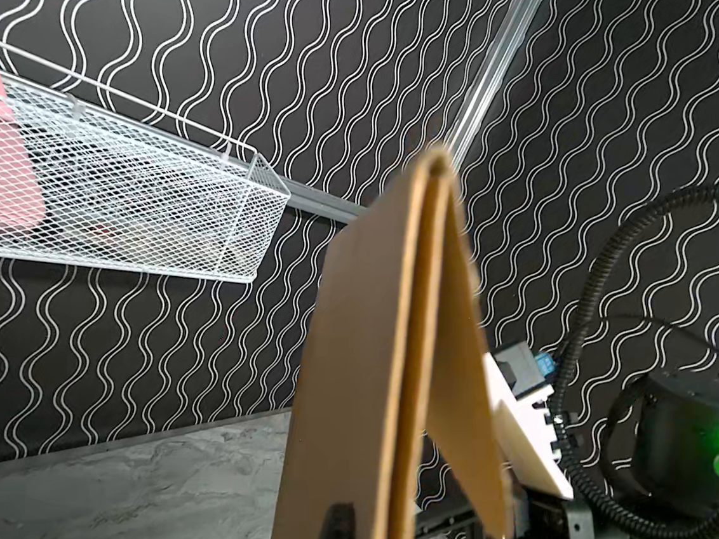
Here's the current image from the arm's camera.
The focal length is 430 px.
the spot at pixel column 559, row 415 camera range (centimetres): 24.5
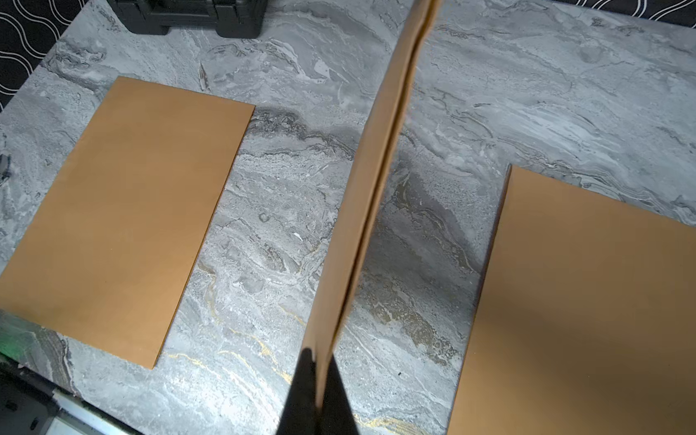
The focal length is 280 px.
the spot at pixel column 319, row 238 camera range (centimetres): 34.8
